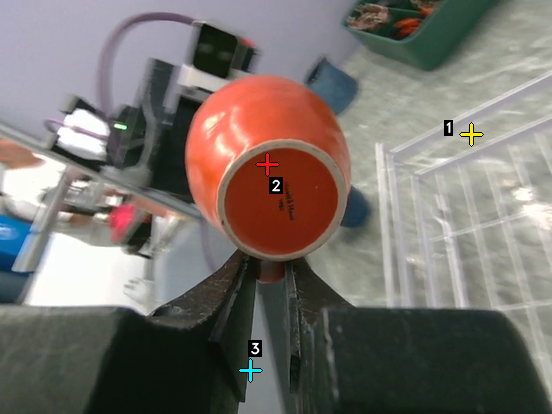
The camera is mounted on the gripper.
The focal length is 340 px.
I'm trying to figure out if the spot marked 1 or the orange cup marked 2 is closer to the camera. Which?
the orange cup marked 2
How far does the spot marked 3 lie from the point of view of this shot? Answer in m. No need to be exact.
0.57 meters
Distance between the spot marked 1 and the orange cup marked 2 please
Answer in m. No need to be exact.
0.45 meters
